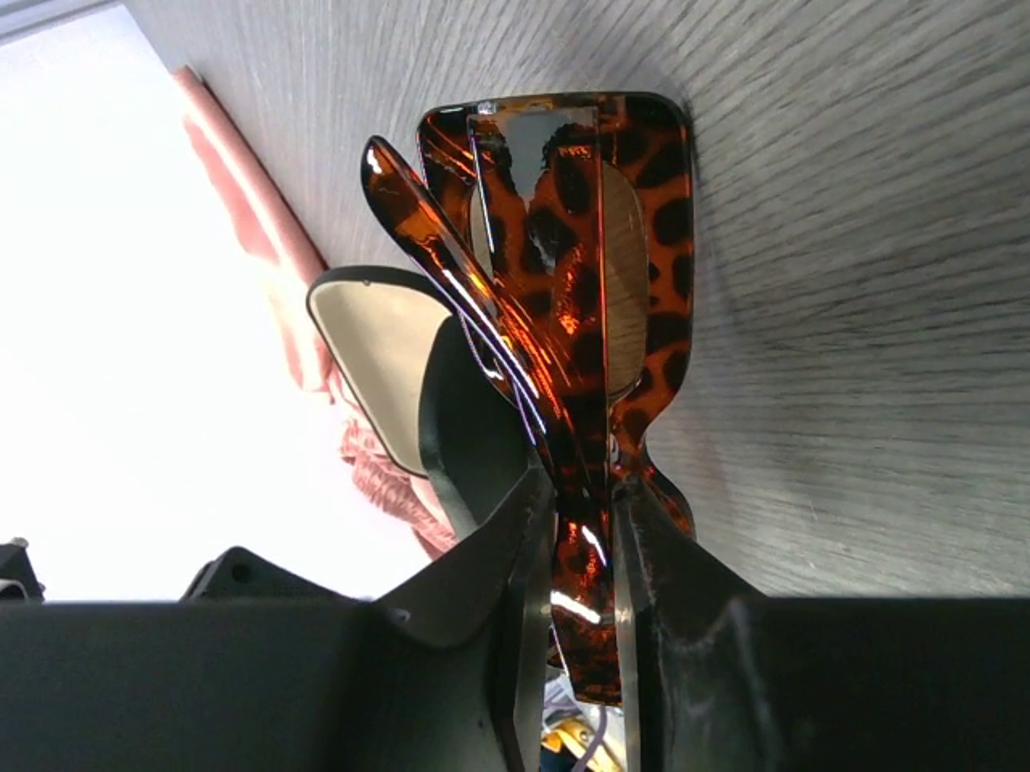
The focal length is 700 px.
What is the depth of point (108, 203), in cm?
75.5
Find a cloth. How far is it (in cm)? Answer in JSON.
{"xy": [274, 242], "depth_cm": 53.6}
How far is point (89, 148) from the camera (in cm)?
74.7
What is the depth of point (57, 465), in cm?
73.9
